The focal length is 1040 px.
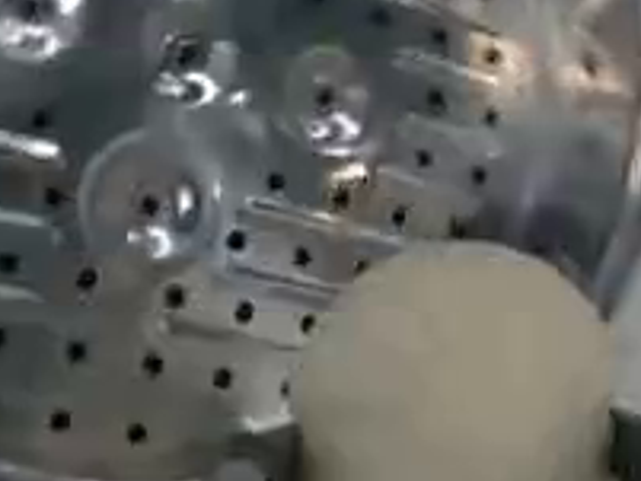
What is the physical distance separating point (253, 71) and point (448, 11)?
0.081 meters

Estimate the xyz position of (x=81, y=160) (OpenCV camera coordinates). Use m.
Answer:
(-0.076, -0.026, 0.340)

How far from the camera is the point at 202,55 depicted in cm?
35.5

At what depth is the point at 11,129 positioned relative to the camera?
1.093 ft

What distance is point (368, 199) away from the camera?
1.225 feet

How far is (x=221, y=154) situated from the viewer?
35.6cm

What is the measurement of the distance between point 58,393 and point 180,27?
0.411 ft

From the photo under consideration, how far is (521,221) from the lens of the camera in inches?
14.37

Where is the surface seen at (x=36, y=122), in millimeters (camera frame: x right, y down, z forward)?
(-89, -37, 336)

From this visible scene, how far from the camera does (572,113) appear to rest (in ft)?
1.192

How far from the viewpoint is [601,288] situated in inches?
12.96

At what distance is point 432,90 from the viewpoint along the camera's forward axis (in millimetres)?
384

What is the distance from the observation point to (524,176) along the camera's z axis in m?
0.372

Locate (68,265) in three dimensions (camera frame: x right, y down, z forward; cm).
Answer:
(-7.9, 0.8, 33.9)

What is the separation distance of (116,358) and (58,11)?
0.113 meters
